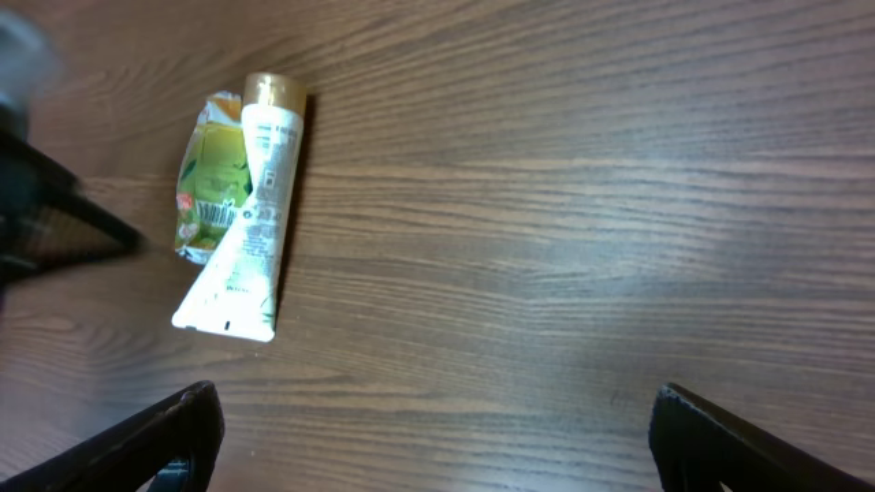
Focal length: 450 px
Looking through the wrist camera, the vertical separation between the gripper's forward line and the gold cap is 38mm up.
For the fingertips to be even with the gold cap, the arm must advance 284mm.
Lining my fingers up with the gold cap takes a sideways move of 123mm left.
